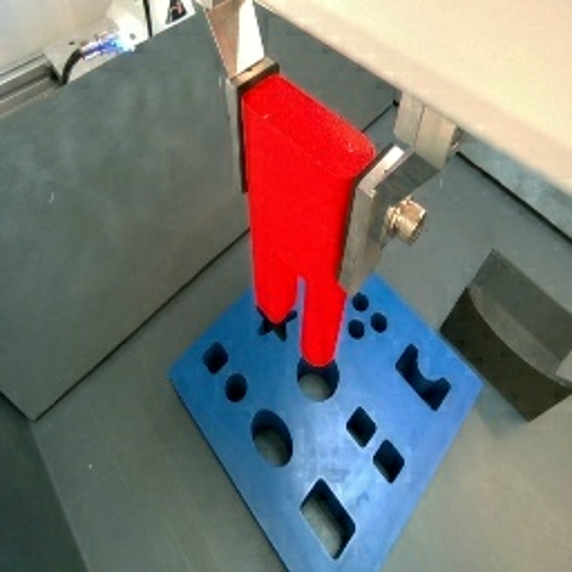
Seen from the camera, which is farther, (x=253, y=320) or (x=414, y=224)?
(x=253, y=320)

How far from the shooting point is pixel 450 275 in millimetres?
467

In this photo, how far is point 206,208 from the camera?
451 mm

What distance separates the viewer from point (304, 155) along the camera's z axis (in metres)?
0.12

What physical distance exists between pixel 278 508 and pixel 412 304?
258 millimetres

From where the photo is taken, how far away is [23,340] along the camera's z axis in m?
0.36

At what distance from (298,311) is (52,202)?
0.890 ft

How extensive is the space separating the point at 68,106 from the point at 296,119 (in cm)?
34.2

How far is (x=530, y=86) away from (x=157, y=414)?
390 millimetres

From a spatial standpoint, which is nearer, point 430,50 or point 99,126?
point 430,50

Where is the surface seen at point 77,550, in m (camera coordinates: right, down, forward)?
(-0.189, 0.184, 0.324)

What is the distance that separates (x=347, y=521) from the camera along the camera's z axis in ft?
1.02

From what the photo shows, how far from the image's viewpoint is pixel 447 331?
0.42m

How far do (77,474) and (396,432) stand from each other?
12.64 inches

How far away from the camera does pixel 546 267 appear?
47.6 centimetres

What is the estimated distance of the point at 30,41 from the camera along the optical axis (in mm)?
688

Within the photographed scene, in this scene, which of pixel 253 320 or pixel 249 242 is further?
pixel 249 242

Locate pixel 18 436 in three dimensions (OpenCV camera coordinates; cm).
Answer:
(-26.1, 11.2, 34.8)

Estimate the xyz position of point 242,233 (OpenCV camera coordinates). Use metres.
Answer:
(-0.051, -0.058, 0.489)

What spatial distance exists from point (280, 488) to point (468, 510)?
195mm

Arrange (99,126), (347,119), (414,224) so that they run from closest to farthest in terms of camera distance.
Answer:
(414,224) → (99,126) → (347,119)

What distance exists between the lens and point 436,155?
0.09m

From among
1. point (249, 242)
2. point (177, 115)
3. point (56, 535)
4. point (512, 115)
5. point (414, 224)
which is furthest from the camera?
point (249, 242)
